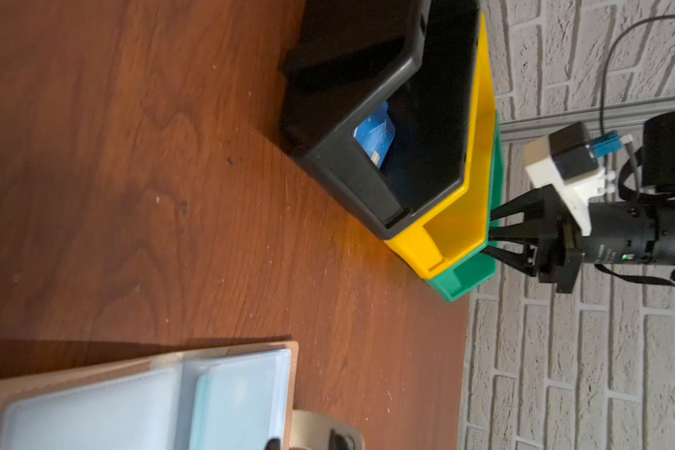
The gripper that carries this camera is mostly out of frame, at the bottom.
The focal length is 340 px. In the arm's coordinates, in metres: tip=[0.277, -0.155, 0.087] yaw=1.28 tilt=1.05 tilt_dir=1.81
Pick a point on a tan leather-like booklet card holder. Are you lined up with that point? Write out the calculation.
Tan leather-like booklet card holder: at (91, 441)
Where the gripper would land if it went straight down: (155, 384)
Offset right in the image: about -0.023 m
Offset up in the image: about -0.011 m
Image right, in the arm's axes = (cos(yaw), sin(yaw)) = (cos(1.28), sin(1.28)) = (0.287, 0.958)
Image up, in the arm's axes = (-sin(yaw), cos(yaw)) = (-0.958, 0.287)
Move = offset right * image right + offset up * image up = -0.023 * (0.287, 0.958) + (-0.011) * (-0.958, 0.287) = (0.004, -0.025) m
Goal = tip + move = (0.277, -0.155) + (0.004, -0.025) = (0.281, -0.180) m
Length of the move = sqrt(0.004^2 + (-0.025)^2) = 0.025 m
Lined up (within 0.02 m)? 0.025 >= 0.02, so no
